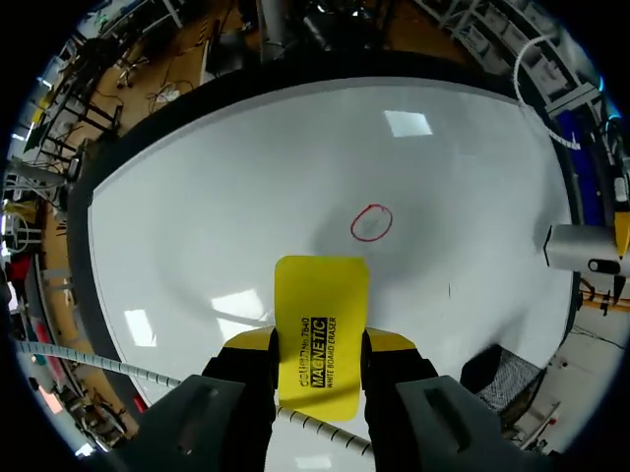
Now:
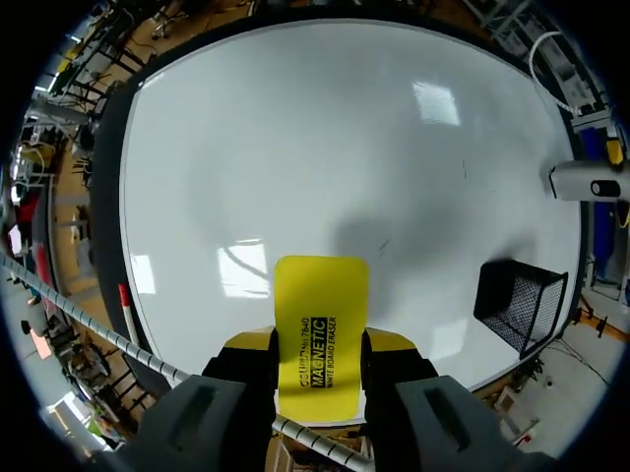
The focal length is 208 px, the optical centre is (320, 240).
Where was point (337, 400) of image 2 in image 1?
moved
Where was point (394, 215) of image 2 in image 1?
hidden
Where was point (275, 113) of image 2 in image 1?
[231, 275]
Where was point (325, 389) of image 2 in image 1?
moved
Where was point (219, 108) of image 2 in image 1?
[171, 262]
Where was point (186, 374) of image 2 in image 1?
hidden
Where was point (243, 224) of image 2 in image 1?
hidden
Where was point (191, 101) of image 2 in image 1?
[141, 245]
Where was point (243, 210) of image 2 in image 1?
hidden
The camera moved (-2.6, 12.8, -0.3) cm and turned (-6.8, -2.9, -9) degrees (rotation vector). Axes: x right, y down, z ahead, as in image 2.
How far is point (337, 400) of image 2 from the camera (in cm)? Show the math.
In image 1: it moved, so can't triangulate
Estimated depth ≈ 8.8 cm
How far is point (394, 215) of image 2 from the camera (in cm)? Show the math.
In image 1: hidden, so can't triangulate
Estimated depth ≈ 18.7 cm
